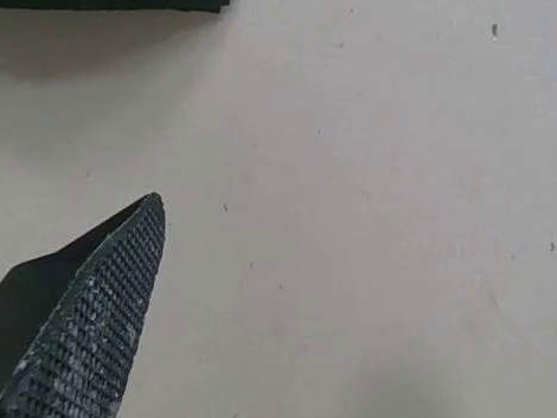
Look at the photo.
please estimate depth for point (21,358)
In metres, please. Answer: It's roughly 0.085 metres from the lens.
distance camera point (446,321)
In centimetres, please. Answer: 47.2 centimetres or so.
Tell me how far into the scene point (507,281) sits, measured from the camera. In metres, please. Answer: 0.457 metres, roughly.
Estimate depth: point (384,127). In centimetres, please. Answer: It's roughly 43.1 centimetres from the lens.
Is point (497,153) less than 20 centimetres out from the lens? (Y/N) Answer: N
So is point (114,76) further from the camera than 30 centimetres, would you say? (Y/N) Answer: Y
